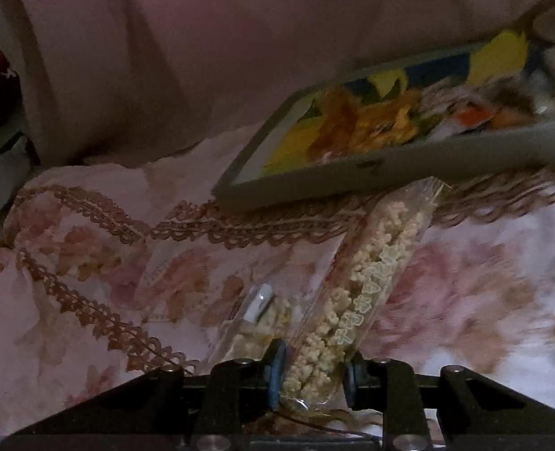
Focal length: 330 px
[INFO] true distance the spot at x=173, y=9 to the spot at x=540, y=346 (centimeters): 72.6
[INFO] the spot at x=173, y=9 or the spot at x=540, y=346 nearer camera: spot at x=540, y=346
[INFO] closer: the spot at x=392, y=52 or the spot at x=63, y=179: spot at x=392, y=52
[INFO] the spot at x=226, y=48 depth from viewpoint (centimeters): 60.1
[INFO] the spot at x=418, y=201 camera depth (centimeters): 12.0
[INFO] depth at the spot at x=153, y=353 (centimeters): 30.2
